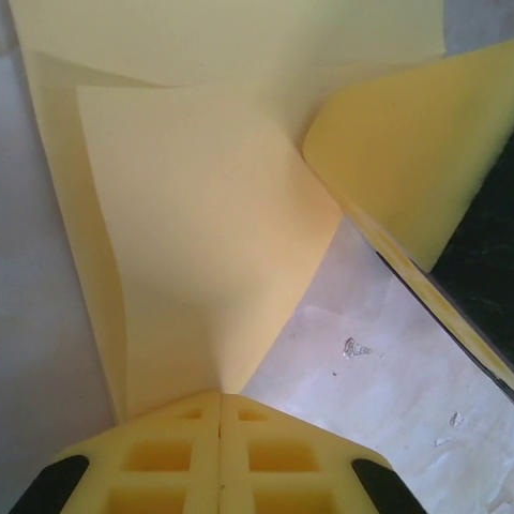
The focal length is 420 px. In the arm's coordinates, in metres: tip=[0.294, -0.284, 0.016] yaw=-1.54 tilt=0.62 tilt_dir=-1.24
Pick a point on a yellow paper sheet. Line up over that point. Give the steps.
Yellow paper sheet: at (199, 220)
Spot straight below the gripper: (214, 407)
Offset right in the image ~ -0.004 m
Offset up in the image ~ 0.044 m
Image right, in the arm's axes = (cos(yaw), sin(yaw)) = (cos(-1.54), sin(-1.54)) = (0.031, -1.000)
Image up, in the arm's axes = (-sin(yaw), cos(yaw)) = (1.000, 0.031)
Move = offset right * image right + offset up * image up = -0.004 * (0.031, -1.000) + 0.044 * (1.000, 0.031) = (0.044, 0.005) m
Target = tip + move = (0.294, -0.284) + (0.044, 0.005) = (0.338, -0.279) m
Length of the move = sqrt(0.044**2 + 0.005**2) = 0.044 m
Already lined up (within 0.02 m)? 0.044 >= 0.02, so no
